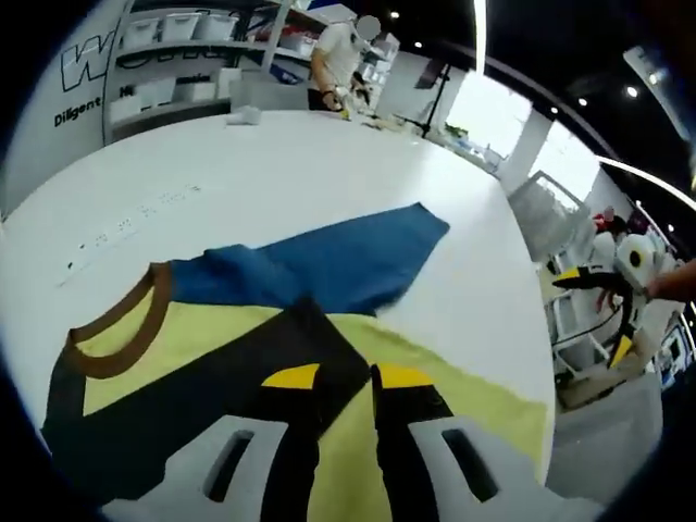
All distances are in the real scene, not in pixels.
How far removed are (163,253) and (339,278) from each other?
19.5 cm

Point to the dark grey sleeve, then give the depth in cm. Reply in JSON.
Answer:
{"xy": [196, 402], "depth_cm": 10.6}

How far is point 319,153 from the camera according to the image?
51.9 cm

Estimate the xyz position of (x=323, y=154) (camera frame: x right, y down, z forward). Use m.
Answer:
(-0.072, -0.259, 0.524)

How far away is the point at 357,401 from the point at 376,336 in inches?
2.43

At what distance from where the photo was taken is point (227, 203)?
277 mm

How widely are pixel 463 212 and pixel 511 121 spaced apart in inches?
211.08

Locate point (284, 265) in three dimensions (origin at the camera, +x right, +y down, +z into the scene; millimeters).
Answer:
(-68, 5, 222)

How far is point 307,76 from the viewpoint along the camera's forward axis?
8.416ft

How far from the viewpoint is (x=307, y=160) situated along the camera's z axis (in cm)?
46.7

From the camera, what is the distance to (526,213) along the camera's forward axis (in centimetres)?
79.0

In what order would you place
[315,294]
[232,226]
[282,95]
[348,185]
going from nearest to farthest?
[315,294], [232,226], [348,185], [282,95]

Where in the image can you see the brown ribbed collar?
(114, 332)

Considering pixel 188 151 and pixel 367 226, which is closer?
pixel 367 226

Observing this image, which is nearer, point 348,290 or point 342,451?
point 342,451

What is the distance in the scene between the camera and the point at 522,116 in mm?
3337

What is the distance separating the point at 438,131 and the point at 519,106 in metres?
2.97

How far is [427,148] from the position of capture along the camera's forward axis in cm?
117.3

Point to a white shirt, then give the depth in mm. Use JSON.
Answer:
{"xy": [332, 65], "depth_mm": 1079}

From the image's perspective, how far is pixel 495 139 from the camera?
3.94m

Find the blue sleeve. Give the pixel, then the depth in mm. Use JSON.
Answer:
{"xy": [326, 261], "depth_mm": 244}
